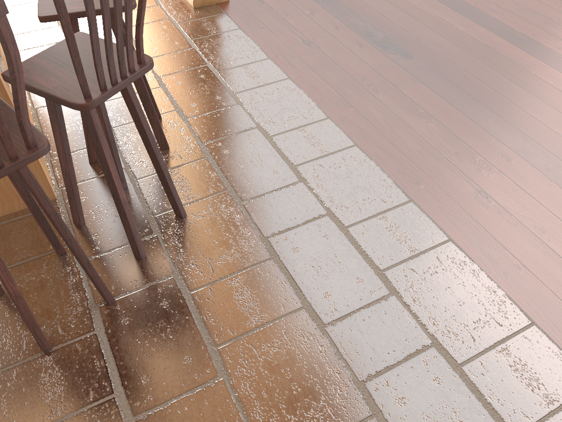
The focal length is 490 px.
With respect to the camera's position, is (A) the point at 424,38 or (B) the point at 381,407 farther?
(A) the point at 424,38

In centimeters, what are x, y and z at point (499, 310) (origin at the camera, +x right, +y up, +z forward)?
(94, -43, 210)

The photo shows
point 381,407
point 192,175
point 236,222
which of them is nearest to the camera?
point 381,407

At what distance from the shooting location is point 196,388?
73.0 inches

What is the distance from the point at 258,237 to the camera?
2.37 meters

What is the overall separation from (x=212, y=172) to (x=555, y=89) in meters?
2.38

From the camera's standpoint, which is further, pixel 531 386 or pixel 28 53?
pixel 28 53

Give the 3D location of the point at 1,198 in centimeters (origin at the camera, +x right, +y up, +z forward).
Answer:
(-137, 6, 240)

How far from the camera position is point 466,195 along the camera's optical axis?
258 cm

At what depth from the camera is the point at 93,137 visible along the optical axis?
1.88 metres

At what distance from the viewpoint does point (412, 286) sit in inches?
85.7

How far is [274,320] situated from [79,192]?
1290 millimetres

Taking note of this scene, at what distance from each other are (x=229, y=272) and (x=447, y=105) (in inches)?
73.5

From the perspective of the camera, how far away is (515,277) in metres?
2.22

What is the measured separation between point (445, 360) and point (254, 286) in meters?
0.85

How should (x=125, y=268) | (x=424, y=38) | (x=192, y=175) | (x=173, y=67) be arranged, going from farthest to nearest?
1. (x=424, y=38)
2. (x=173, y=67)
3. (x=192, y=175)
4. (x=125, y=268)

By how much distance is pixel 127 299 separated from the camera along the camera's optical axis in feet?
6.97

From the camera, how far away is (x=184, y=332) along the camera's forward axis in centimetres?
202

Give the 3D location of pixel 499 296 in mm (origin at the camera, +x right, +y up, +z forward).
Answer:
(964, -376, 2146)

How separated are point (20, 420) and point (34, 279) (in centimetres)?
64

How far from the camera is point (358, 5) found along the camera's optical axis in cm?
415

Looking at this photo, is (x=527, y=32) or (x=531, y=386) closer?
(x=531, y=386)

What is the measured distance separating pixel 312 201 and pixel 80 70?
1319 mm
